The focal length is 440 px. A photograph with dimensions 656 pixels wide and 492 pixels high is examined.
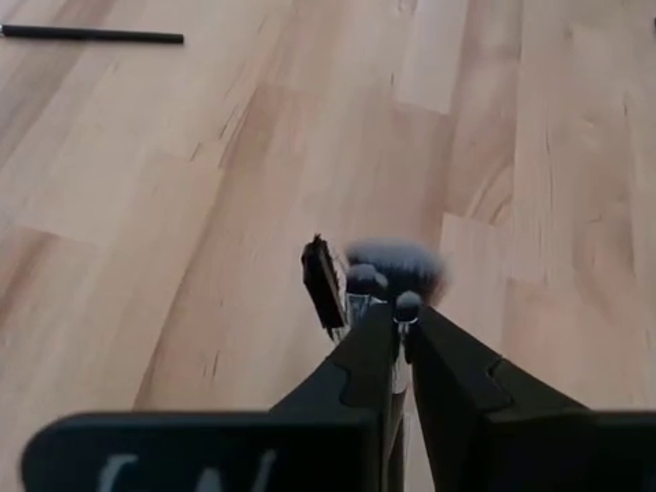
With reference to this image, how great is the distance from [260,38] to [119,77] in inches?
3.74

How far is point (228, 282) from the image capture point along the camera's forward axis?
24.3cm

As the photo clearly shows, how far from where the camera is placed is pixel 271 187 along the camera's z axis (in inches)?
10.56

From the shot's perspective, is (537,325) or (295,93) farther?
(295,93)

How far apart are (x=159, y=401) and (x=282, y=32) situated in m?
0.251

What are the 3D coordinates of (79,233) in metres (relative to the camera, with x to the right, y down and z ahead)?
(-0.131, -0.007, 0.244)

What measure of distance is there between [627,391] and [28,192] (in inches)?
14.08

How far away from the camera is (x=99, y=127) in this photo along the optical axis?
26.9cm

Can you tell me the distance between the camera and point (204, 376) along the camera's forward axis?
224mm

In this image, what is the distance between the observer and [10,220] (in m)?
0.242

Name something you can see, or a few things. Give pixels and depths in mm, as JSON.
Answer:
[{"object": "makeup brush", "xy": [409, 305], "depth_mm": 103}]

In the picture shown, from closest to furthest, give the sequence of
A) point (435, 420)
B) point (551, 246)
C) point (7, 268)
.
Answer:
point (435, 420)
point (7, 268)
point (551, 246)

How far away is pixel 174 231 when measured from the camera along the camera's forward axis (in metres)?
0.251

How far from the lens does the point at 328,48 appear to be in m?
0.317

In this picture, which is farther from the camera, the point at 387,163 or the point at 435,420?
the point at 387,163

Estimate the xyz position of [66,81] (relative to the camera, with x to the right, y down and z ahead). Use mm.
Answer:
(-158, -100, 279)

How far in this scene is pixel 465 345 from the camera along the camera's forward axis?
79 millimetres

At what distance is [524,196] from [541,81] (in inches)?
4.34
